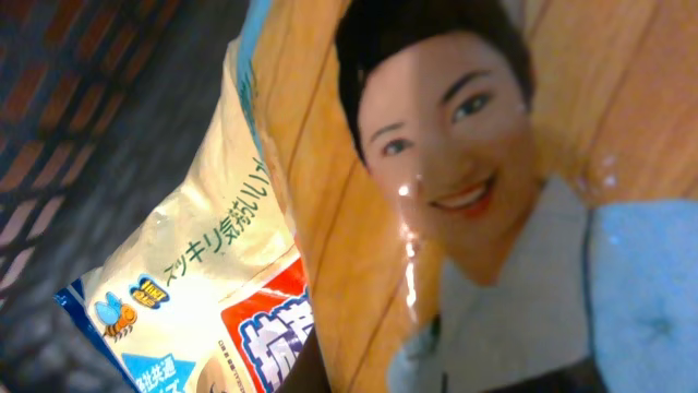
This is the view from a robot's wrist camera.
Out of point (77, 24) and point (27, 366), the one further from the camera is point (27, 366).
Relative to the camera, point (99, 204) sits at a depth of 23.4 centimeters.
From where the picture was taken, point (26, 227) is about 19.6 centimeters away.
Measured from the camera, point (204, 132) is 24.5 centimeters away.
Of point (160, 55) and point (45, 39), the one farther from the camera is point (160, 55).
The segment joining point (26, 227) and point (204, 132) has a length of 11.2 centimeters.
